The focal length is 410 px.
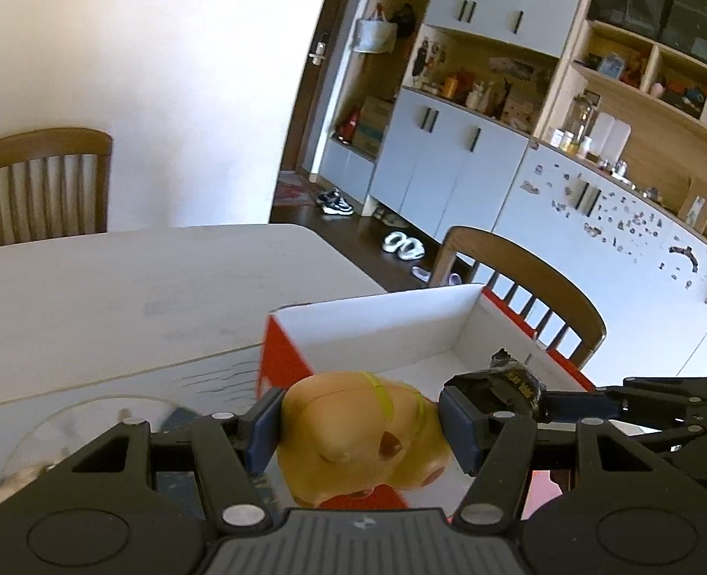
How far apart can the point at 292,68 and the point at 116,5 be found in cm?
61.9

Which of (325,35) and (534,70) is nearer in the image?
(534,70)

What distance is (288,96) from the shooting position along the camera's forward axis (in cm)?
125.1

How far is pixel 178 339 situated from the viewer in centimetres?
41.7

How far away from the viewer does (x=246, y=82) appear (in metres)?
1.132

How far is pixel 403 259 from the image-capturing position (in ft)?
8.283

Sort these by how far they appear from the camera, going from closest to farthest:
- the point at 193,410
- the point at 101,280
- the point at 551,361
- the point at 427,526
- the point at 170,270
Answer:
the point at 427,526 < the point at 193,410 < the point at 551,361 < the point at 101,280 < the point at 170,270

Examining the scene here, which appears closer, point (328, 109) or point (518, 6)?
point (518, 6)

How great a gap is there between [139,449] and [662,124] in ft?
7.504

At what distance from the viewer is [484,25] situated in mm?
1857

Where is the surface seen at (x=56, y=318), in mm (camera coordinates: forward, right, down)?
(375, -342, 33)

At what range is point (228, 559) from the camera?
47 millimetres

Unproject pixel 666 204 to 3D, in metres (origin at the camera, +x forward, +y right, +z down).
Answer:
(1.540, 1.537, -0.423)

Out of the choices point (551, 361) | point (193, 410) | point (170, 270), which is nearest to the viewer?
point (193, 410)

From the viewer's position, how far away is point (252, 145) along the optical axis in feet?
4.207

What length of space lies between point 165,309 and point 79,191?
2.662 ft

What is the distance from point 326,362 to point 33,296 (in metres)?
0.373

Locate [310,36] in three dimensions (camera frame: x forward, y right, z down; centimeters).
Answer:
(114.7, -14.6, -82.4)

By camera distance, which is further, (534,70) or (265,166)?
(534,70)

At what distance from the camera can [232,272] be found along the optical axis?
552 millimetres

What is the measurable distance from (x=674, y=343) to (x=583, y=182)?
86.1 centimetres

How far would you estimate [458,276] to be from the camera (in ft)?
7.551

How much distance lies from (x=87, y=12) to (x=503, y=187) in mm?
1977
